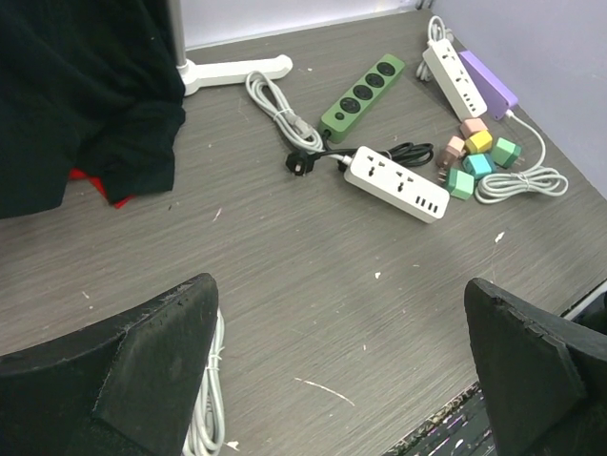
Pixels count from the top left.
1. Looking at the picture, what's the actual width of the white power strip located at (378, 176)? (Unit: meters)
About 0.056 m.
2. What is the true length of the white power strip located at (378, 176), not its size in pixels? (Unit: meters)
About 0.162 m.
3. Farther one, the green socket strip located at (342, 116) or the white power strip located at (378, 176)?
The green socket strip.
